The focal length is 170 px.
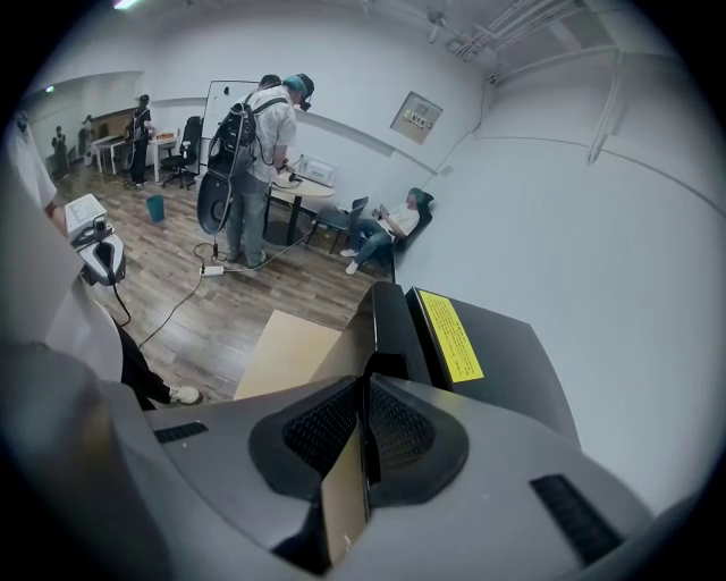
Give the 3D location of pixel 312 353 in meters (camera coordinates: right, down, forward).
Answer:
(-0.181, 0.210, 0.551)

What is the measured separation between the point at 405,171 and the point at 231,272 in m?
2.423

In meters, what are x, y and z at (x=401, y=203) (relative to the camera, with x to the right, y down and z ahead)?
(0.499, -1.247, 2.241)

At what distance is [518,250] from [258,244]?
2015 mm

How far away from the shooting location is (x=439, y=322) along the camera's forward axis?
0.133 m

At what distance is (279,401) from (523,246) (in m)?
1.202

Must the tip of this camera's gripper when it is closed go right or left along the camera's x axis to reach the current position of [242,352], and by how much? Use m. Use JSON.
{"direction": "left", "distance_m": 0.875}

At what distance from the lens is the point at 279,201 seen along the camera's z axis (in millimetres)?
2480

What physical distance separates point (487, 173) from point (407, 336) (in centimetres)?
185.7

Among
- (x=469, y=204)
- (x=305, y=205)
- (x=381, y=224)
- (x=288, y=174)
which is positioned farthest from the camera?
(x=305, y=205)

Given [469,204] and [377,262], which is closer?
[469,204]

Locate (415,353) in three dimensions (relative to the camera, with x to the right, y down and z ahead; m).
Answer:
(0.034, 0.041, 0.109)

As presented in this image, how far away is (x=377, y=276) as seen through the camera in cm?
232.9

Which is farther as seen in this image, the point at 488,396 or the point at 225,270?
the point at 225,270

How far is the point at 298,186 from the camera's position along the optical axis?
1.461 metres

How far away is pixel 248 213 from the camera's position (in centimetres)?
118.0

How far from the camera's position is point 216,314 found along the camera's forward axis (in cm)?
108.4

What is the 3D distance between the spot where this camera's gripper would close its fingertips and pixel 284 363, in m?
0.486

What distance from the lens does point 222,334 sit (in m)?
1.031

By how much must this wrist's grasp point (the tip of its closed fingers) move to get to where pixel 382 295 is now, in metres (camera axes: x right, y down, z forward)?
(0.020, -0.050, 0.023)

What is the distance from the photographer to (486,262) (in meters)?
1.010

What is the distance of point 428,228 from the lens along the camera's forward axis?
76.19 inches

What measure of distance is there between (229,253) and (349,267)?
1.347m

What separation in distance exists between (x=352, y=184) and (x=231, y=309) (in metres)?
2.179

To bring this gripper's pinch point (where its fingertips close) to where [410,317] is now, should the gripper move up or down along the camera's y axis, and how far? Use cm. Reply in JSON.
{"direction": "up", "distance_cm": 3.4}

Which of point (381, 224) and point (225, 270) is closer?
point (225, 270)

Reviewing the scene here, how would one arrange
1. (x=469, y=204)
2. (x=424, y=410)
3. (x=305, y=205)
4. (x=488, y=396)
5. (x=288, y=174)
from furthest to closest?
(x=305, y=205) → (x=288, y=174) → (x=469, y=204) → (x=488, y=396) → (x=424, y=410)
